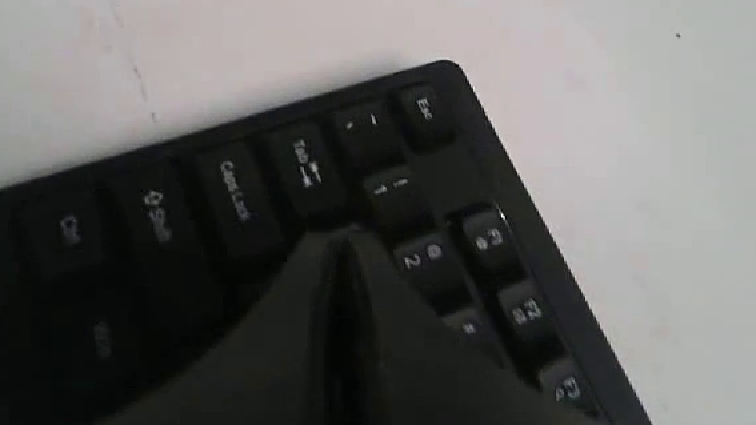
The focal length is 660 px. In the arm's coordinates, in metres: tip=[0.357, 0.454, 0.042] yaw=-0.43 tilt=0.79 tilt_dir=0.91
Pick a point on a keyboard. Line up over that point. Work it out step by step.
Keyboard: pixel (99, 275)
Spot straight below the gripper: (282, 340)
Gap right in the image ≈ -0.044 m
Gap up in the image ≈ 0.010 m
Image right, in the arm's axes = (cos(yaw), sin(yaw)) = (cos(-0.43), sin(-0.43)) = (0.909, -0.417)
Image up, in the arm's axes = (-sin(yaw), cos(yaw)) = (0.417, 0.909)
Move = gap right * image right + gap up * image up = -0.044 * (0.909, -0.417) + 0.010 * (0.417, 0.909) = (-0.036, 0.027) m
Goal = tip + move = (0.357, 0.454) + (-0.036, 0.027) = (0.321, 0.481) m
Length of the move = sqrt((-0.036)^2 + 0.027^2) = 0.045 m
Lined up already (within 0.02 m)? 0.045 >= 0.02, so no
